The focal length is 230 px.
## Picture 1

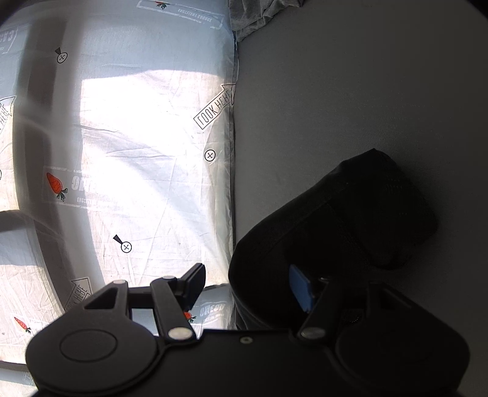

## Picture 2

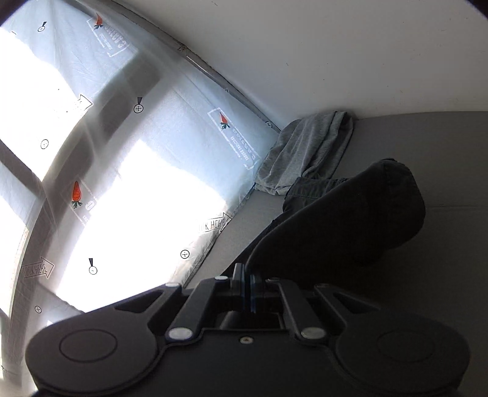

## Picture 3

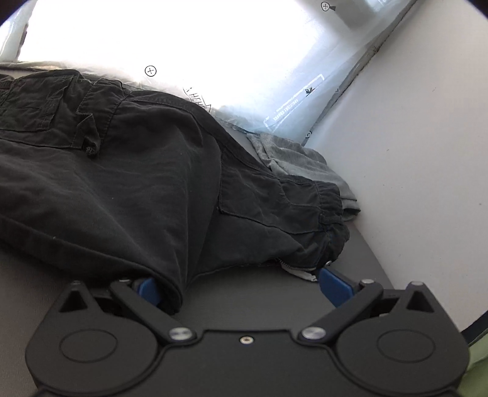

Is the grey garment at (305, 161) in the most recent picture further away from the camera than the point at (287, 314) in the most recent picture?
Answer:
yes
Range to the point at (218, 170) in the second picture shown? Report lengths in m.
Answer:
0.683m
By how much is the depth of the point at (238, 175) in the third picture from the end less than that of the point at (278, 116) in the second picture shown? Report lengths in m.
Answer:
0.140m
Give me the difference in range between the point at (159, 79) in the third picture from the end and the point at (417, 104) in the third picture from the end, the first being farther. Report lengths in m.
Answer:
0.269m
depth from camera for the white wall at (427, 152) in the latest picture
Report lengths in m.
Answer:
0.392m
